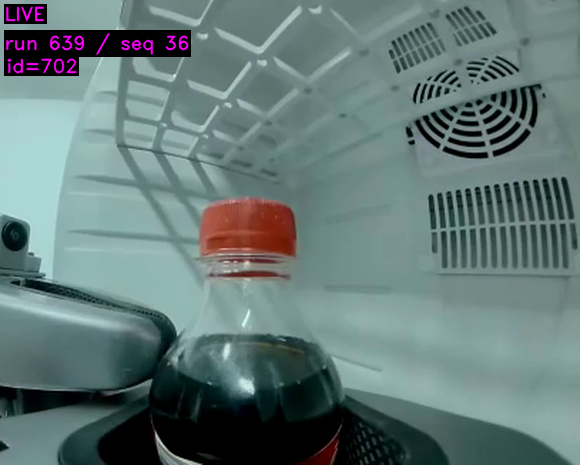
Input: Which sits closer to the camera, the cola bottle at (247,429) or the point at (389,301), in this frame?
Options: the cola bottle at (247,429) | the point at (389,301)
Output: the cola bottle at (247,429)
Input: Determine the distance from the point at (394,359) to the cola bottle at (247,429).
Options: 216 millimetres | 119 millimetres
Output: 119 millimetres
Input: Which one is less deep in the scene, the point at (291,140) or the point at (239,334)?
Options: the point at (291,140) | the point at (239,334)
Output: the point at (239,334)
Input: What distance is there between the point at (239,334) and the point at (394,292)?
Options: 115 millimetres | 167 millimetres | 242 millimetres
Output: 115 millimetres
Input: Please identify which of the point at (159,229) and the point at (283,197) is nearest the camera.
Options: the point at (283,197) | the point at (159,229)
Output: the point at (159,229)
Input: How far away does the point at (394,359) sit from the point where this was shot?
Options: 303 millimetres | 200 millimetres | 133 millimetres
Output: 133 millimetres
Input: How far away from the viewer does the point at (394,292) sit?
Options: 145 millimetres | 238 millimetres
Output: 145 millimetres
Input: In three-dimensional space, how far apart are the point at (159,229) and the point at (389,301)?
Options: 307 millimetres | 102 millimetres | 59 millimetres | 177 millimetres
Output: 177 millimetres
